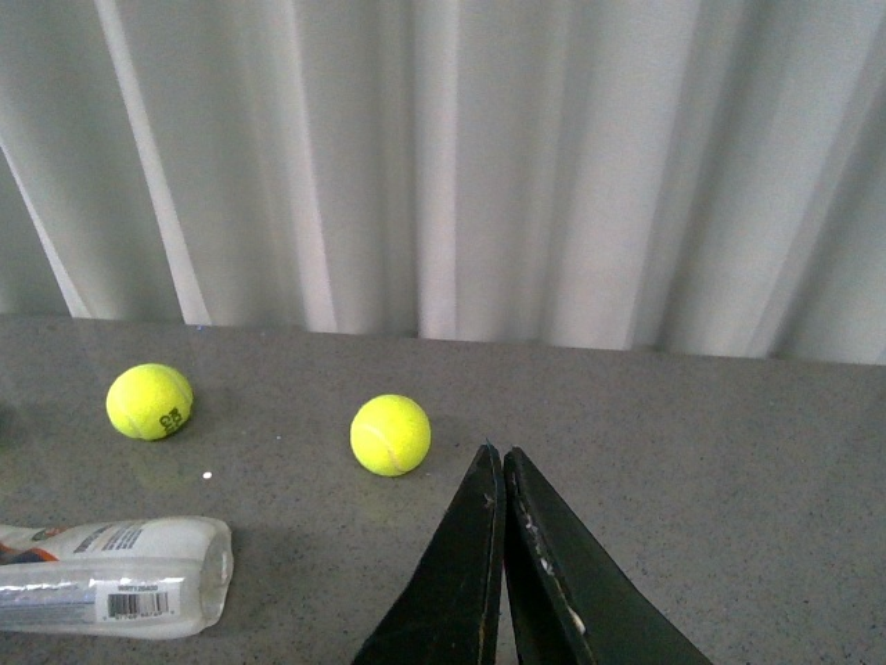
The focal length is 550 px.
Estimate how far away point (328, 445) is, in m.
0.511
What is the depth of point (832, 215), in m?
0.579
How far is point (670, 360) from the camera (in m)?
0.645
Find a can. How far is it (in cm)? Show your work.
Location: (116, 575)
Edges: (116, 522), (116, 636)
Apparent size = 636 - 522 = 114 px
Actual size ≈ 6.7 cm
Depth = focal length · actual size / apparent size = 550 · 6.7 / 114 = 32.3 cm
